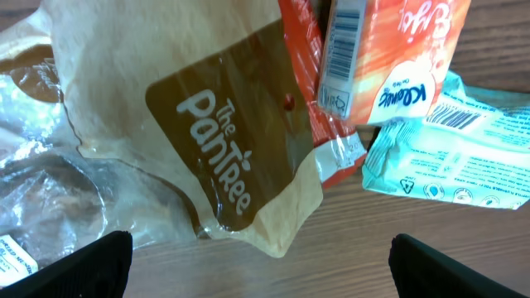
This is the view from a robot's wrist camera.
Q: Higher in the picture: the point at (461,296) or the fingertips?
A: the fingertips
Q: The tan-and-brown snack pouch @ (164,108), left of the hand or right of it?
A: left
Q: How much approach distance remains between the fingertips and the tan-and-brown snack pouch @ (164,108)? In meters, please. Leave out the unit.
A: 0.02
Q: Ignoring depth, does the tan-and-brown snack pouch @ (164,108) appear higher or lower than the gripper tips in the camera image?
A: higher
